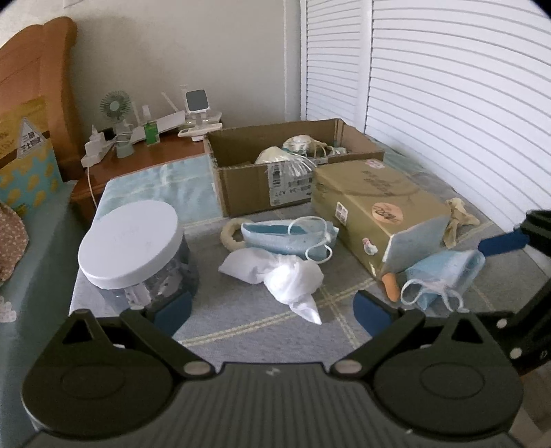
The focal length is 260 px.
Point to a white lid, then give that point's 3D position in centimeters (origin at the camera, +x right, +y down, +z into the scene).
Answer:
[134,248], at (-10.4, 1.3, 17.4)

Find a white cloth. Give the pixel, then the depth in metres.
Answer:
[286,272], 0.198 metres

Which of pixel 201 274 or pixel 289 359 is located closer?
pixel 289 359

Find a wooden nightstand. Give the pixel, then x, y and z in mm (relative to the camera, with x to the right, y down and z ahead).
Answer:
(145, 152), at (-377, -234, 665)

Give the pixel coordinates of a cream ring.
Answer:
[231, 234]

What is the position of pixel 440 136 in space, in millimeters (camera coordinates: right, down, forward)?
(302, -170, 367)

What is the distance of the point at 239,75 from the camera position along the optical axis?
0.841 m

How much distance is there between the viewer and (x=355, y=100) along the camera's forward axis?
62.3cm

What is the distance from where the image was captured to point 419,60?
0.343m

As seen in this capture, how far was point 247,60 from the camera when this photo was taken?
812mm

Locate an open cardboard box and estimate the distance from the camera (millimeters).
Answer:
[244, 191], 287 millimeters

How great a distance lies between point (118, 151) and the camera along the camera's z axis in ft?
2.112

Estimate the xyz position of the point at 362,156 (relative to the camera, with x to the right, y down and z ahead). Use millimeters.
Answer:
(113, -94, 301)

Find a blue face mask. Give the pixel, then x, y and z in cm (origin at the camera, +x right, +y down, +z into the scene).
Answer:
(286, 238), at (1.1, 0.6, 21.8)

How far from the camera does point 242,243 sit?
26.0 cm

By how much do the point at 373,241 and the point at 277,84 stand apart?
0.918m

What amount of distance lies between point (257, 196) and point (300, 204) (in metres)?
0.059

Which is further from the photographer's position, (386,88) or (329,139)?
(386,88)

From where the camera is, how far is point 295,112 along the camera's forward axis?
0.985 meters

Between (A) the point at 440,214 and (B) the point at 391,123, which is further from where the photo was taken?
(B) the point at 391,123

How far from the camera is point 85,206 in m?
0.545

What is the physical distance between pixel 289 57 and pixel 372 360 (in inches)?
41.47

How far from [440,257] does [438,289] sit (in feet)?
0.104
